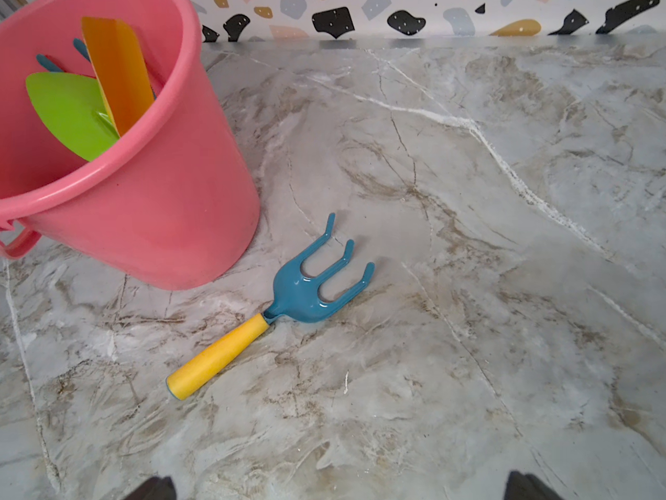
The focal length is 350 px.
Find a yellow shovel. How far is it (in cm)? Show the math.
Position in the image: (119, 72)
Opposite edges: (97, 78), (145, 62)
Apparent size = √((145 − 97)² + (78 − 62)²) = 51 px
True size ≈ 4.1 cm
Distance from the camera = focal length × true size ÷ apparent size = 350 × 4.1 ÷ 51 = 28.1 cm
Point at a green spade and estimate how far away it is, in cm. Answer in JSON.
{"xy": [67, 112], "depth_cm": 29.7}
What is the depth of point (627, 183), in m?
0.327
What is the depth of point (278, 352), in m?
0.333
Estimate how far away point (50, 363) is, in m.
0.376
